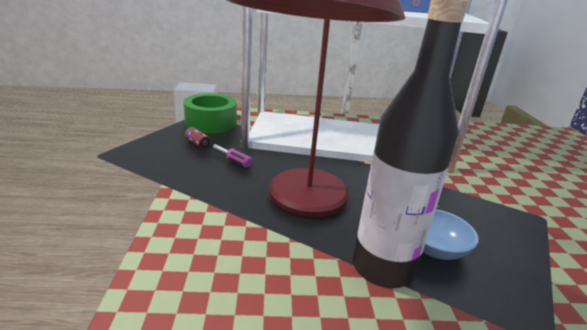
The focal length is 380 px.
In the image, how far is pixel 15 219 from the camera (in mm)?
1695

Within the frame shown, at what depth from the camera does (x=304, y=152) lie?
71.6 centimetres

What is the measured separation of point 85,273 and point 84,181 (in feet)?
2.319

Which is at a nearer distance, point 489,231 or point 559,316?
point 559,316

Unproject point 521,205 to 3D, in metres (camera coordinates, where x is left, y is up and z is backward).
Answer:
(-0.366, -0.066, -0.616)

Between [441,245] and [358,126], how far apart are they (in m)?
0.380

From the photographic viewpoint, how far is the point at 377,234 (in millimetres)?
411

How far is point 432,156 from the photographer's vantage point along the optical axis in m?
0.356

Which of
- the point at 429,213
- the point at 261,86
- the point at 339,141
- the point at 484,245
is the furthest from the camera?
the point at 261,86

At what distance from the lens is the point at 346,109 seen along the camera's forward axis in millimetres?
2188

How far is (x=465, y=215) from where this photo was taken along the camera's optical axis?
0.578 m

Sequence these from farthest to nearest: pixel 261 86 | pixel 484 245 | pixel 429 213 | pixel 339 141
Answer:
pixel 261 86 → pixel 339 141 → pixel 484 245 → pixel 429 213

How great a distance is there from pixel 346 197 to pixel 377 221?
6.50 inches

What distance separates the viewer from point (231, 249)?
472 mm

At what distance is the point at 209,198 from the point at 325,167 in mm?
219

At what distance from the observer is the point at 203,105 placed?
32.71 inches

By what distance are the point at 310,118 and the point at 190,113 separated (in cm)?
25.5

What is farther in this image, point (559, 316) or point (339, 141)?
point (339, 141)

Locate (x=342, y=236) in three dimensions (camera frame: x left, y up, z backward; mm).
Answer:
(-66, -95, -512)

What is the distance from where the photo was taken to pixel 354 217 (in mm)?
551

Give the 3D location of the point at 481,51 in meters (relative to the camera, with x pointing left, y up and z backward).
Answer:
(-0.294, 0.178, -0.599)

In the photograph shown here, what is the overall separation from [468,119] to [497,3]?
0.594 feet
